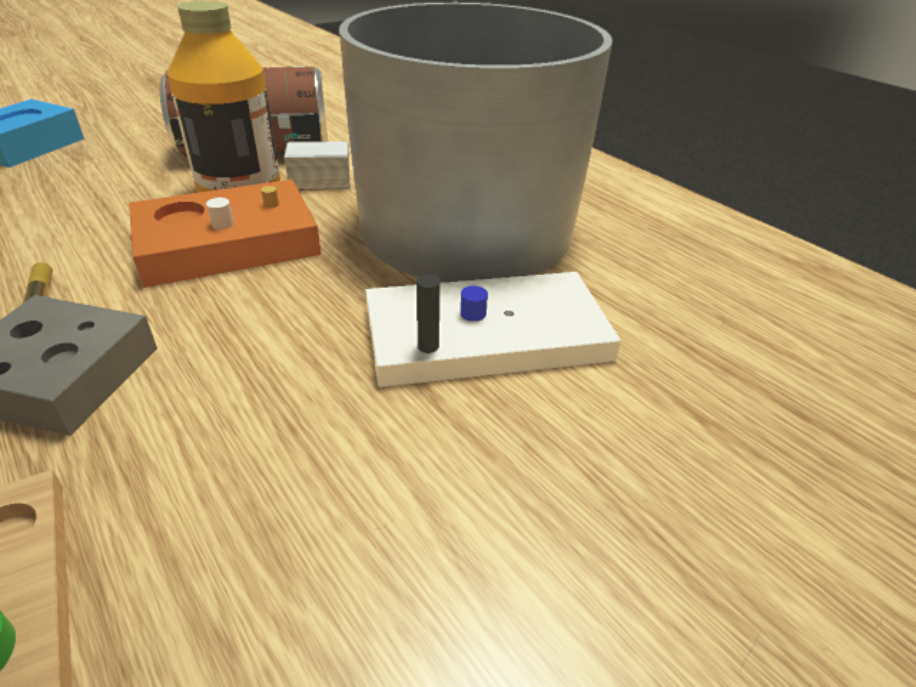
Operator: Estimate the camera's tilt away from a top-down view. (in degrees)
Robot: 51
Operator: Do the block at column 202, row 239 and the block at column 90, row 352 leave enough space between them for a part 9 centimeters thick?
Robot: No.
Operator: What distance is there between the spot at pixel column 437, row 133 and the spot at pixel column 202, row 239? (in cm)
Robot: 16
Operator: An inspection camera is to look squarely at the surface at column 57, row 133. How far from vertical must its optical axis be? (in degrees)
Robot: 90
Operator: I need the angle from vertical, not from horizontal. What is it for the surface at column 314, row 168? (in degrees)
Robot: 0
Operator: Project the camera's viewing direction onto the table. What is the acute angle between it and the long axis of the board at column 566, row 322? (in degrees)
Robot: 77
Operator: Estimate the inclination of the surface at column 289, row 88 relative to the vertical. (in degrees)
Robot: 48
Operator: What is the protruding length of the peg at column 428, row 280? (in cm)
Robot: 4
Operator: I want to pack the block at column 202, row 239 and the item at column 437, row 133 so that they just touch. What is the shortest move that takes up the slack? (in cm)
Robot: 3
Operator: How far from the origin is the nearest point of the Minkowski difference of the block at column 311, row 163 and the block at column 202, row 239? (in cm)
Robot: 3
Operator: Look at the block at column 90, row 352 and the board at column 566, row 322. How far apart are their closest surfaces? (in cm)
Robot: 11
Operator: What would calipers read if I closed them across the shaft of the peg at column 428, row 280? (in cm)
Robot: 1
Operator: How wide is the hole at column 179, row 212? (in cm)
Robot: 3
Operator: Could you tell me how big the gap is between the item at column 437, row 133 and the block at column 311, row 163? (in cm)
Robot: 3
